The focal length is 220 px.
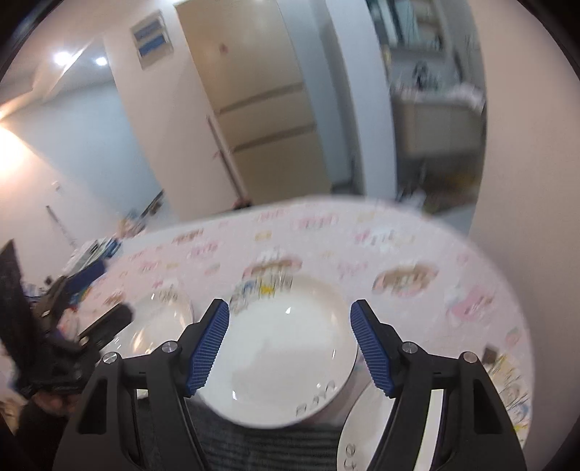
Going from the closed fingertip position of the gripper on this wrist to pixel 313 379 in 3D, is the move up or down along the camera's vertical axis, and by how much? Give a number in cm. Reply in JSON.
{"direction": "down", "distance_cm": 11.1}

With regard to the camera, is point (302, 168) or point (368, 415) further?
point (302, 168)

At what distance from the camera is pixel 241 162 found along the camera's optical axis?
1229 mm

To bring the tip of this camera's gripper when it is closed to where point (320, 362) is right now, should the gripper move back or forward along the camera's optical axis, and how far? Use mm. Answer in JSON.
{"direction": "forward", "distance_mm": 95}

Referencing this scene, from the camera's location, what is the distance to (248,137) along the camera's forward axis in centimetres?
113.5

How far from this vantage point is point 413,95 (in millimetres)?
970

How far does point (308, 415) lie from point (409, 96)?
4.991ft

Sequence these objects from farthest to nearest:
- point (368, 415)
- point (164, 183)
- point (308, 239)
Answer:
point (164, 183)
point (308, 239)
point (368, 415)

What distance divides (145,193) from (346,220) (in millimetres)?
3653

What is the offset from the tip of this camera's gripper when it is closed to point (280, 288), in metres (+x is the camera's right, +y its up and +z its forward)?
(-0.014, -0.025, 0.180)

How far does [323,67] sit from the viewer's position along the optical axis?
1249 mm

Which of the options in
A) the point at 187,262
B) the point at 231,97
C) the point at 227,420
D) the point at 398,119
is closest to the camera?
the point at 227,420

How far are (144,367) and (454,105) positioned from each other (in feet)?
5.836

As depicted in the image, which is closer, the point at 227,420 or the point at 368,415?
the point at 368,415

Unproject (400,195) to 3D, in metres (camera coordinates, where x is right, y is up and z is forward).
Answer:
(0.891, 0.394, 1.602)

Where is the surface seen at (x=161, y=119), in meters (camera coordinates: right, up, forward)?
(-1.059, 1.032, 1.398)

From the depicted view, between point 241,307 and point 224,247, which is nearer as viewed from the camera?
point 241,307

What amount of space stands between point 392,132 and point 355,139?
0.250 metres

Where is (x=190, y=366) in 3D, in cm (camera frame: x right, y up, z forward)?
(-3.6, -4.5, 6.6)

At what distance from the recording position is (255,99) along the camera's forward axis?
994mm

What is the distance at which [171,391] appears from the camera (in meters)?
0.051

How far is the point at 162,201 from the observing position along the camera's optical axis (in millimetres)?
3227

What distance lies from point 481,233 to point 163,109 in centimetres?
205.8

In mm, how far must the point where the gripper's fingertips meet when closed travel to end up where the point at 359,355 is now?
147

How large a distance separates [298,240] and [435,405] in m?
0.333

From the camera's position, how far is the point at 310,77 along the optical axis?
4.294 feet

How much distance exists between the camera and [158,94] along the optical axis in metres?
1.255
